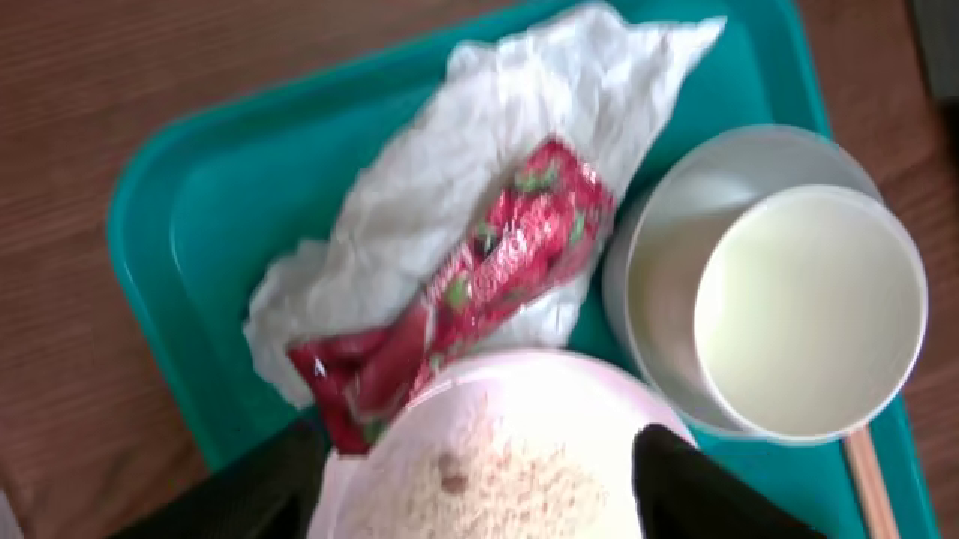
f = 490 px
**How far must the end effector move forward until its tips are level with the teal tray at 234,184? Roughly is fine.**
12 cm

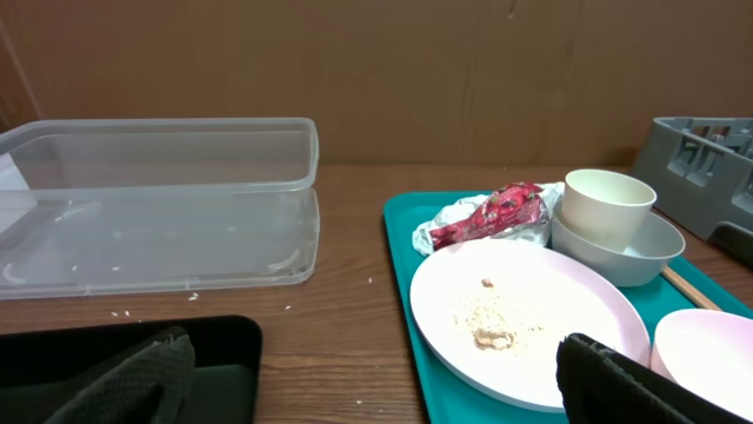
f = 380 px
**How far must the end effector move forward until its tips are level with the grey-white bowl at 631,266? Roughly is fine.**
22 cm

